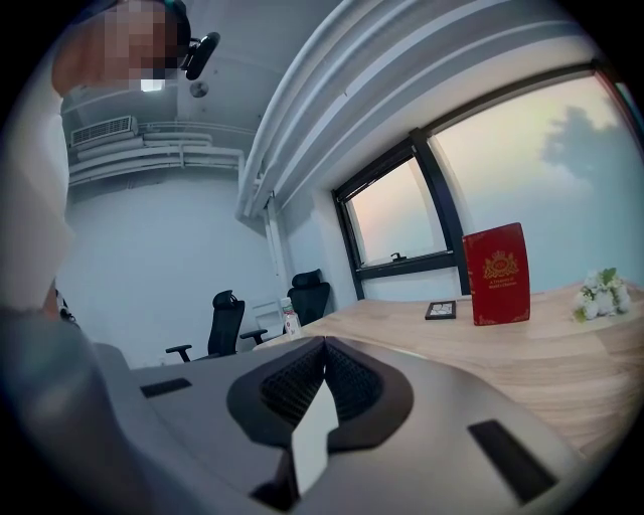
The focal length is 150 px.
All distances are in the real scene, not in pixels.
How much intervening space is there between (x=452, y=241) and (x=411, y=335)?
656mm

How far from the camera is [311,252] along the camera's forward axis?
1.487 meters

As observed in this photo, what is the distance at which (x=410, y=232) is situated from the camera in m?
1.008

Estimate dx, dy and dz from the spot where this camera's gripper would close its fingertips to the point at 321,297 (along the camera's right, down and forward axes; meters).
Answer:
(-0.009, 0.283, 1.127)

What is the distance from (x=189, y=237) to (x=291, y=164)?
1467 mm

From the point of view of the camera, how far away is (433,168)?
72.6 cm

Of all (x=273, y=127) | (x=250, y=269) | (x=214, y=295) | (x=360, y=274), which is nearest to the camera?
(x=273, y=127)

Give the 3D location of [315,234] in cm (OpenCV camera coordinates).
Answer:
(-7.4, -20.3, 139.1)

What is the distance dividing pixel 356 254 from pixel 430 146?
3.380 feet

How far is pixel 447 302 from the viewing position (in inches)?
20.76

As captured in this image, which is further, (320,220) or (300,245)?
(300,245)

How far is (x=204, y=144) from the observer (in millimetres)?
1297

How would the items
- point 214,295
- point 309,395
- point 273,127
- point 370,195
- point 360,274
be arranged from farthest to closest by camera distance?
point 214,295
point 360,274
point 370,195
point 273,127
point 309,395

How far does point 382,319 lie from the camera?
0.608 meters

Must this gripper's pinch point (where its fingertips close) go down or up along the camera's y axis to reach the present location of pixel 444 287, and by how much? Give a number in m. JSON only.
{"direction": "down", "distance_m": 0.147}

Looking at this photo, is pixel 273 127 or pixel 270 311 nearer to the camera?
pixel 273 127

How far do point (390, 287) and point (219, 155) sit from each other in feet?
8.085

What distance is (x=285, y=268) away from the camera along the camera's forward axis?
1703 millimetres

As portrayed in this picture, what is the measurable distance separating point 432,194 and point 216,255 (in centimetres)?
218.7

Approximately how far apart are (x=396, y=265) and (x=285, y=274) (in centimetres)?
116.3

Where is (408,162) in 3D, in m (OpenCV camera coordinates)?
(0.603, -0.674, 0.900)

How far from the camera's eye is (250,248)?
1900 millimetres

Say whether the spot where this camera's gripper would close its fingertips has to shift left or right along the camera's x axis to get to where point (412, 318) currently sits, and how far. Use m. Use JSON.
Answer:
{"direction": "right", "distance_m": 0.358}

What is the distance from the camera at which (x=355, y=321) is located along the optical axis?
2.217 feet

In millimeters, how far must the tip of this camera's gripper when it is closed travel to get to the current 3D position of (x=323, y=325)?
677

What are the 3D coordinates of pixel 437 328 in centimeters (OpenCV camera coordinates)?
(36.3, 22.9, 39.2)

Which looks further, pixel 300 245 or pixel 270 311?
pixel 270 311
